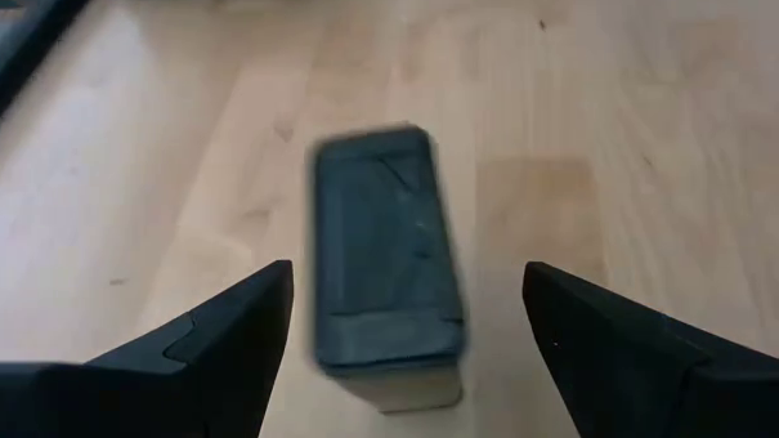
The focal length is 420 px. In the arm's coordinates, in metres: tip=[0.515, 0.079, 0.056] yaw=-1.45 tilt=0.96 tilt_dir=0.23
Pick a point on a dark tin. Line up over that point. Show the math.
Dark tin: pixel (384, 251)
Spot straight below the gripper: (408, 286)
Gap right in the picture ≈ -0.002 m
Gap up in the picture ≈ -0.004 m
Picture right, in the arm's axes = (cos(yaw), sin(yaw)) = (cos(-1.45), sin(-1.45)) = (0.121, -0.993)
Picture up, in the arm's axes = (-sin(yaw), cos(yaw)) = (0.993, 0.121)
Move = gap right × picture right + gap up × picture up = -0.002 × (0.121, -0.993) + (-0.004) × (0.993, 0.121) = (-0.004, 0.002) m
Target = tip + move = (0.515, 0.079) + (-0.004, 0.002) = (0.511, 0.081) m
Length of the move = √((-0.004)² + 0.002²) = 0.004 m
Lined up to begin with (within 0.02 m)? 0.004 < 0.02, so yes
